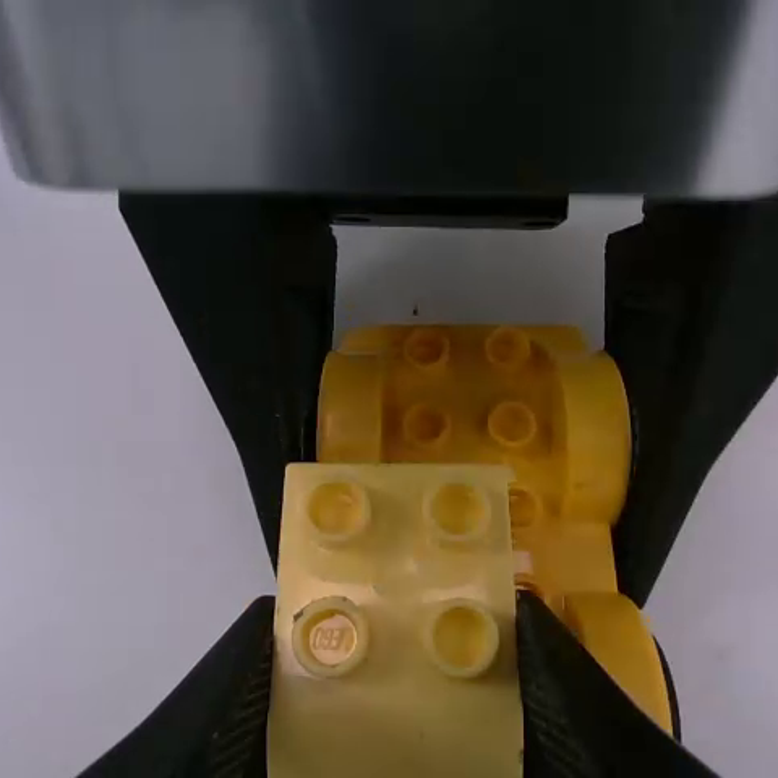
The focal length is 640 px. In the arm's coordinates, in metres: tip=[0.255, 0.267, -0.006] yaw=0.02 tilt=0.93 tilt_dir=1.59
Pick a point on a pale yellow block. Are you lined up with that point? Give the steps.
Pale yellow block: pixel (399, 553)
Where the gripper would land if lowered vertically: (394, 629)
Gap right in the image ≈ 0.001 m
Gap up in the image ≈ 0.008 m
Image right, in the arm's axes = (cos(yaw), sin(yaw)) = (cos(0.02), sin(0.02)) = (1.000, 0.020)
Image up, in the arm's axes = (-sin(yaw), cos(yaw)) = (-0.020, 1.000)
Move = gap right × image right + gap up × image up = 0.001 × (1.000, 0.020) + 0.008 × (-0.020, 1.000) = (0.001, 0.008) m
Target = tip + move = (0.255, 0.267) + (0.001, 0.008) = (0.256, 0.275) m
Distance to move = √(0.001² + 0.008²) = 0.008 m
Lined up (within 0.02 m)? 0.008 < 0.02, so yes
